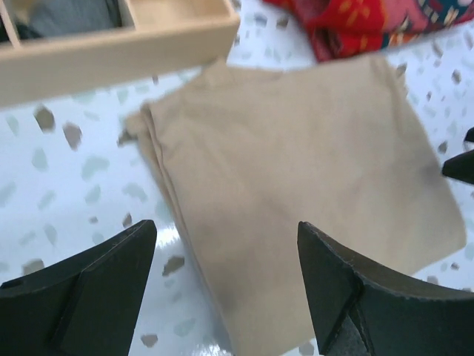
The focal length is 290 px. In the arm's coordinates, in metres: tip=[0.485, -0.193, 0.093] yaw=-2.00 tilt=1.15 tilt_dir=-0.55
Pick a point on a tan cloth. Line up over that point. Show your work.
Tan cloth: at (254, 152)
Where the gripper would land: (203, 240)
Error right in the image ≈ 0.038 m
Error up in the image ≈ 0.071 m
Image right, in the arm's axes = (cos(yaw), sin(yaw)) = (cos(-2.00), sin(-2.00)) = (-0.416, -0.909)
Image up, in the arm's axes = (-sin(yaw), cos(yaw)) = (0.909, -0.416)
Move = error right × image right + error up × image up = 0.038 × (-0.416, -0.909) + 0.071 × (0.909, -0.416) = (0.049, -0.064) m
Goal = tip + move = (0.485, -0.193) + (0.049, -0.064) = (0.534, -0.257) m
Distance to move = √(0.049² + (-0.064)²) = 0.081 m
Lined up already (within 0.02 m)? 0.081 ≥ 0.02, so no
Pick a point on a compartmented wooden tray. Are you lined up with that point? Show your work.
Compartmented wooden tray: at (165, 36)
Where the gripper would land: (203, 240)
Error right in the image ≈ -0.040 m
Error up in the image ≈ 0.141 m
Image right, in the arm's axes = (cos(yaw), sin(yaw)) = (cos(-2.00), sin(-2.00)) = (-0.416, -0.909)
Image up, in the arm's axes = (-sin(yaw), cos(yaw)) = (0.909, -0.416)
Move = error right × image right + error up × image up = -0.040 × (-0.416, -0.909) + 0.141 × (0.909, -0.416) = (0.145, -0.022) m
Goal = tip + move = (0.485, -0.193) + (0.145, -0.022) = (0.630, -0.215) m
Distance to move = √(0.145² + (-0.022)²) = 0.147 m
Lined up (within 0.02 m)? 0.147 ≥ 0.02, so no
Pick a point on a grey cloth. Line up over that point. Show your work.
Grey cloth: at (53, 18)
Where the gripper would land: (203, 240)
Error right in the image ≈ -0.112 m
Error up in the image ≈ 0.140 m
Image right, in the arm's axes = (cos(yaw), sin(yaw)) = (cos(-2.00), sin(-2.00)) = (-0.416, -0.909)
Image up, in the arm's axes = (-sin(yaw), cos(yaw)) = (0.909, -0.416)
Move = error right × image right + error up × image up = -0.112 × (-0.416, -0.909) + 0.140 × (0.909, -0.416) = (0.174, 0.044) m
Goal = tip + move = (0.485, -0.193) + (0.174, 0.044) = (0.659, -0.149) m
Distance to move = √(0.174² + 0.044²) = 0.179 m
Lined up already (within 0.02 m)? 0.179 ≥ 0.02, so no
